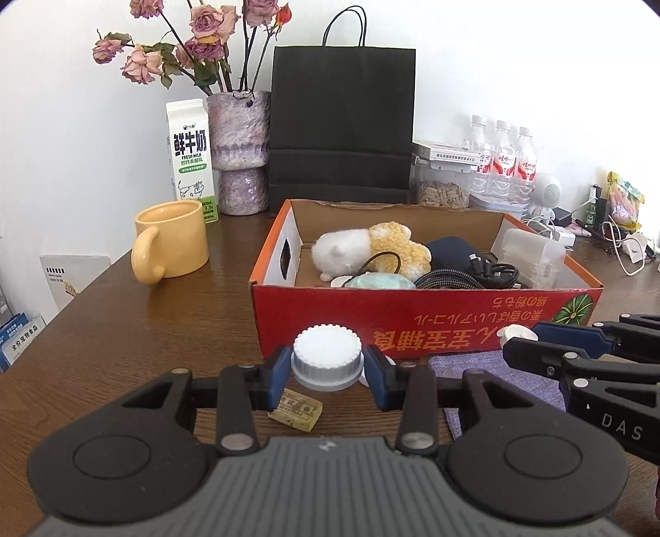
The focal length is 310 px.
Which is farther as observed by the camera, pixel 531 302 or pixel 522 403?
pixel 531 302

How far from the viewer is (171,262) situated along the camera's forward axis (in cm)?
34.8

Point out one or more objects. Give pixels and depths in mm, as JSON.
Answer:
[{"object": "white ribbed bottle cap", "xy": [327, 355], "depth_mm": 143}, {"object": "brown wooden table", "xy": [102, 330], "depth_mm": 257}]

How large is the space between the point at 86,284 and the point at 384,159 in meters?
1.00

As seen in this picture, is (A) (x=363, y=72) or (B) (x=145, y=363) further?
(A) (x=363, y=72)

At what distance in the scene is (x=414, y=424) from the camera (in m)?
0.07

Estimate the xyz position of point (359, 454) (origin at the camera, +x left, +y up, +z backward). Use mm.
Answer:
(-6, -36, -55)

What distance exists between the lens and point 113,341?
246mm

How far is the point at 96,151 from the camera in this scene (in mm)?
616

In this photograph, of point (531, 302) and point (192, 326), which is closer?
point (531, 302)

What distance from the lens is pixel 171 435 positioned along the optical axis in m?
0.06

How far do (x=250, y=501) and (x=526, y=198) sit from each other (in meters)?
0.75

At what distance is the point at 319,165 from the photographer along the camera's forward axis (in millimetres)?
527

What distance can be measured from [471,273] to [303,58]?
1.476 ft

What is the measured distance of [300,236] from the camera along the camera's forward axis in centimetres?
43.0

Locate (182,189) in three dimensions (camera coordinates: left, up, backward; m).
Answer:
(0.257, 0.153, -0.487)

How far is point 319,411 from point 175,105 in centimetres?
53.4

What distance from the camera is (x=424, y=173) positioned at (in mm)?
518
